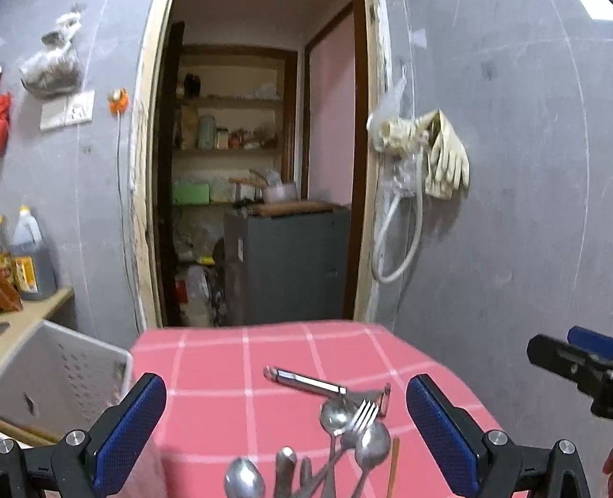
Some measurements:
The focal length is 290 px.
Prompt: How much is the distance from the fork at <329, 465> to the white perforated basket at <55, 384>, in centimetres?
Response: ~26.0 cm

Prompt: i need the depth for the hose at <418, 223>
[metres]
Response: ~0.832 m

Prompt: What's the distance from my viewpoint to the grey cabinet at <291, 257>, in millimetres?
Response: ~1248 mm

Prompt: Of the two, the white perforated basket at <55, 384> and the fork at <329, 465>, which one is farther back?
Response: The fork

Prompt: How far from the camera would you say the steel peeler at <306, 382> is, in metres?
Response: ~0.344 m

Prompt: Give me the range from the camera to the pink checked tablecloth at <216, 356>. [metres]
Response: ~0.389 m

